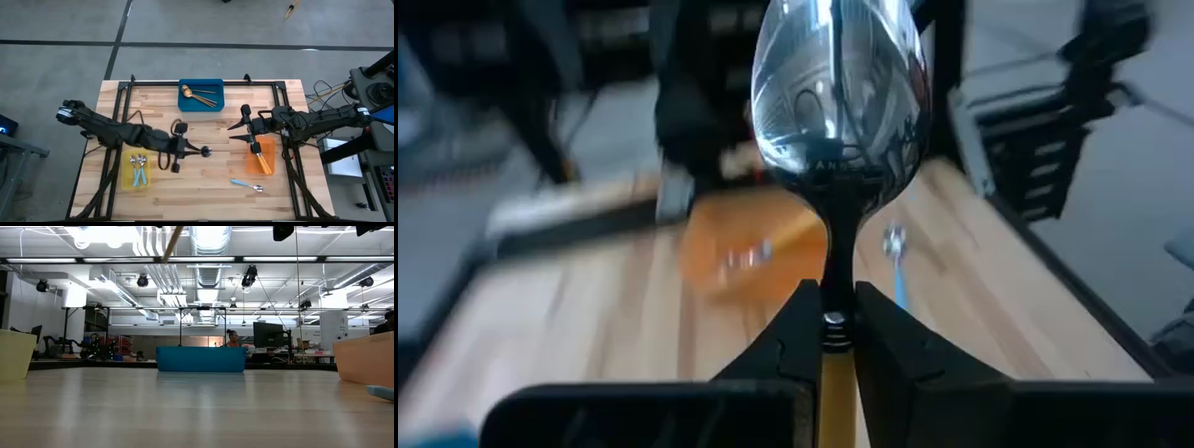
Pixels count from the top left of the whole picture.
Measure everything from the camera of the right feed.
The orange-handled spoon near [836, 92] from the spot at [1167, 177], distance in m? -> around 2.3 meters
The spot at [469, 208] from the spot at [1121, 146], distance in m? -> around 3.7 meters
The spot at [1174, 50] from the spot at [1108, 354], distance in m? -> around 3.3 meters
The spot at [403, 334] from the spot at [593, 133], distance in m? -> around 2.9 meters
